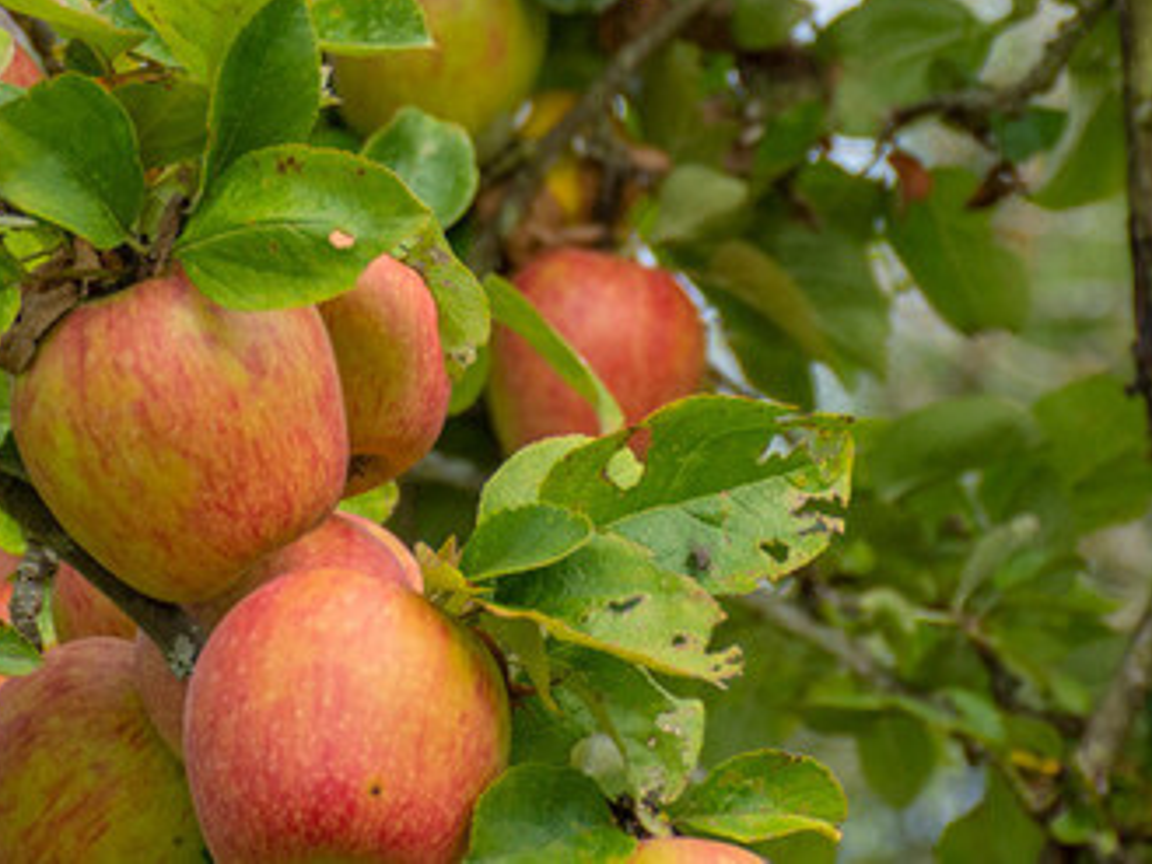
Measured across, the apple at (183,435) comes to 7 cm.
